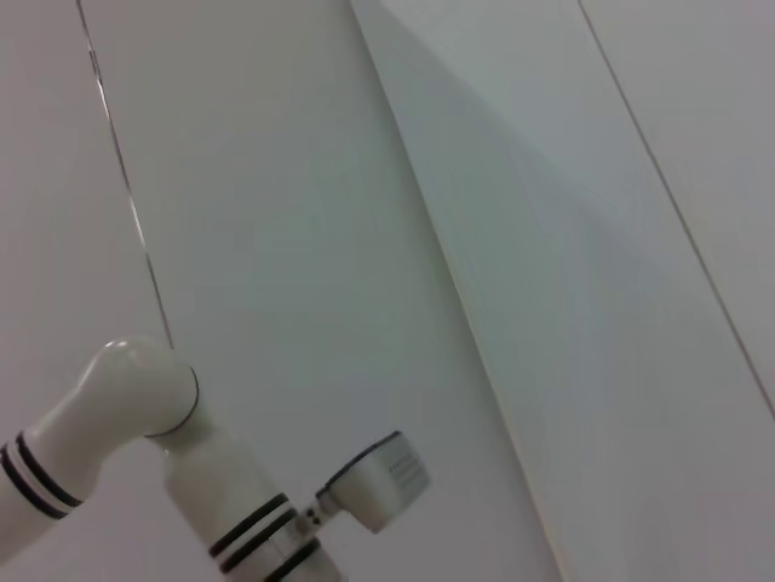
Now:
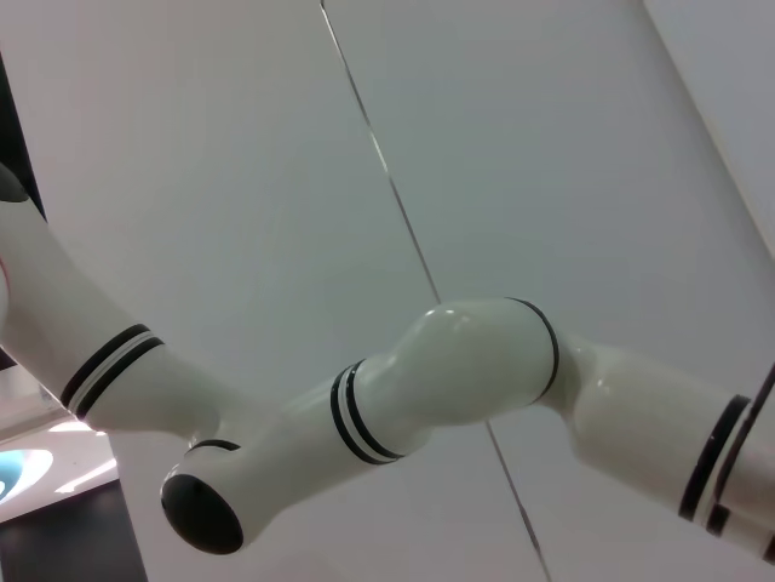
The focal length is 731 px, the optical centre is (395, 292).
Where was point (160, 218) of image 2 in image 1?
out of view
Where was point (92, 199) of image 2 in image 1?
out of view
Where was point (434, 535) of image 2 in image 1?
out of view
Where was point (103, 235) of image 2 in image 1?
out of view
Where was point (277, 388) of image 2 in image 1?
out of view
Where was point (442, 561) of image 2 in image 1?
out of view
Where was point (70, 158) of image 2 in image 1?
out of view
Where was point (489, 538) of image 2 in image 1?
out of view
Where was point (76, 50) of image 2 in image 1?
out of view
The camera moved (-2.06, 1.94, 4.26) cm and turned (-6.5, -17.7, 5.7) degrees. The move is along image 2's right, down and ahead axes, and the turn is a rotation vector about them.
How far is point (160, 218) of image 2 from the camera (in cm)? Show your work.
Match in image 1: out of view, so can't triangulate
Depth: about 90.2 cm
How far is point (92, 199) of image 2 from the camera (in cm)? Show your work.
Match in image 1: out of view, so can't triangulate
Depth: about 90.9 cm
